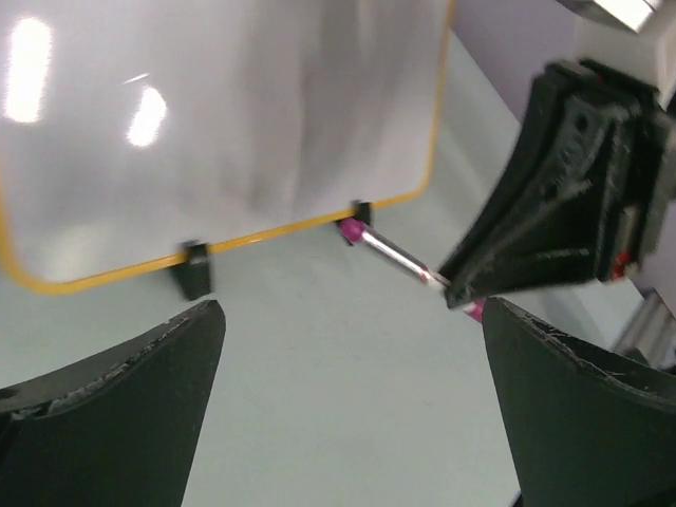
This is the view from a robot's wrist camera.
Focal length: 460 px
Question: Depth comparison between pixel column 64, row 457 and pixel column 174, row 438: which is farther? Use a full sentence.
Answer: Of pixel column 64, row 457 and pixel column 174, row 438, the one with the larger depth is pixel column 174, row 438.

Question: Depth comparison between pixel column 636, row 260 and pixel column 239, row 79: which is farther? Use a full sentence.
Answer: Of pixel column 636, row 260 and pixel column 239, row 79, the one with the larger depth is pixel column 239, row 79.

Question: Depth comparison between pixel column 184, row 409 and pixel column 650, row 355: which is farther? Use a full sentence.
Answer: Of pixel column 184, row 409 and pixel column 650, row 355, the one with the larger depth is pixel column 650, row 355.

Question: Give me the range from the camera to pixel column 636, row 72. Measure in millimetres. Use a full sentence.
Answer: Pixel column 636, row 72 has a depth from the camera of 182 mm.

